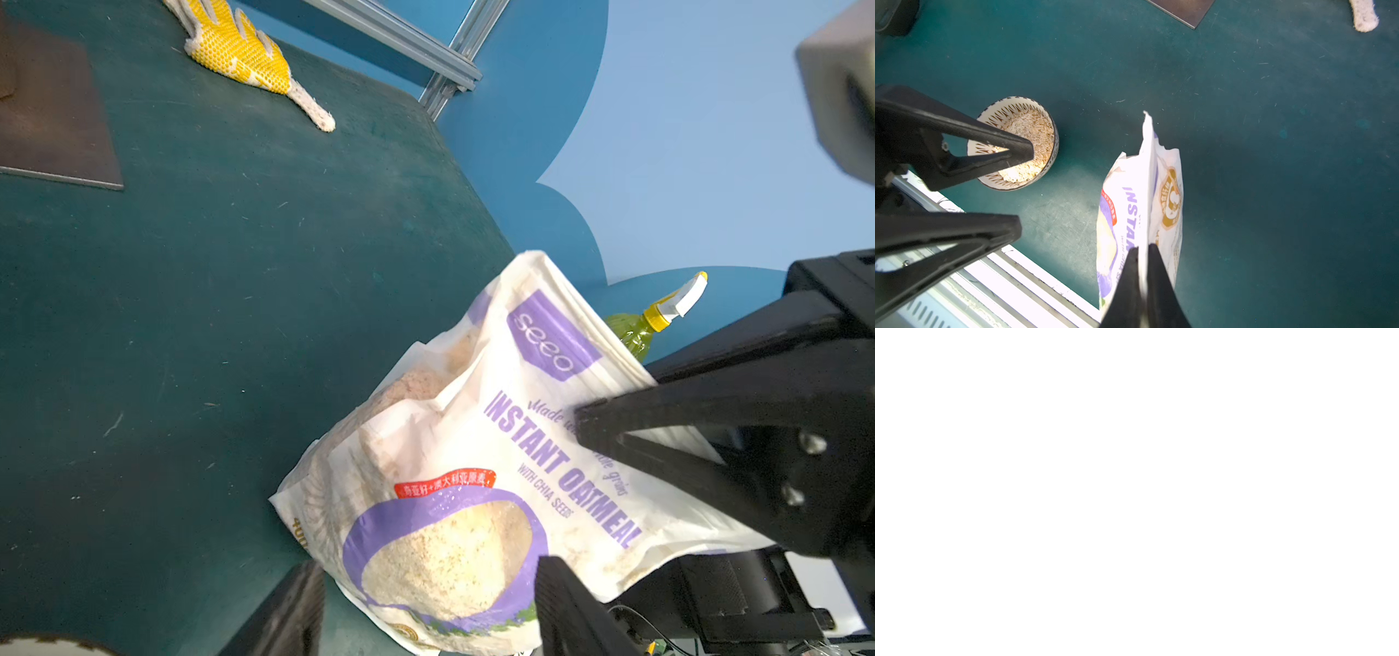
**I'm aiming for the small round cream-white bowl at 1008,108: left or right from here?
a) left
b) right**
a)

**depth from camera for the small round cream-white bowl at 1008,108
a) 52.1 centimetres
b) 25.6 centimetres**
b)

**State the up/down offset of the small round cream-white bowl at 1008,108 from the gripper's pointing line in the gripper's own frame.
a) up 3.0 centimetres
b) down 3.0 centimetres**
a)

